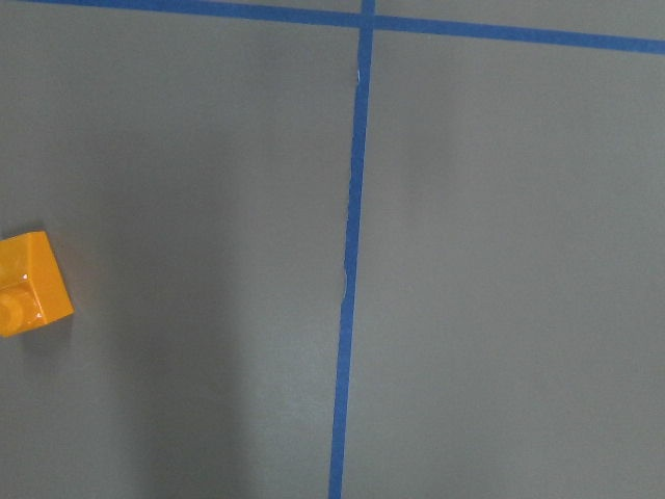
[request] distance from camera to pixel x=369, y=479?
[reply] 0.376m
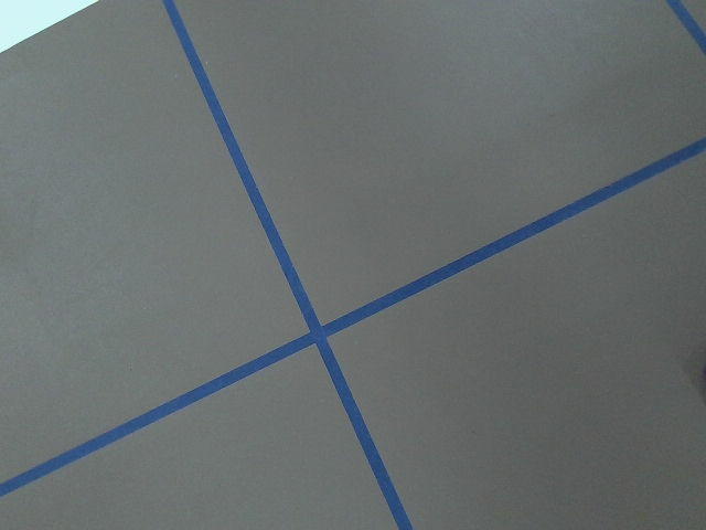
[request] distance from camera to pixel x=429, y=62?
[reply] 0.458m
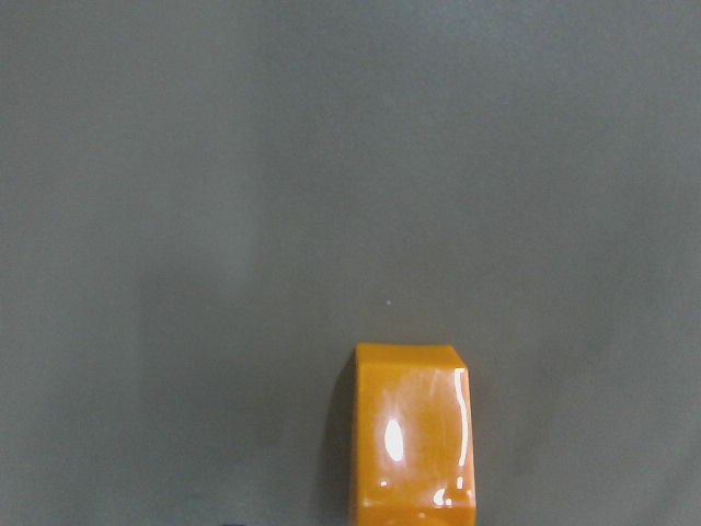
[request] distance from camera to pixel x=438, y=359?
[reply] 0.153m
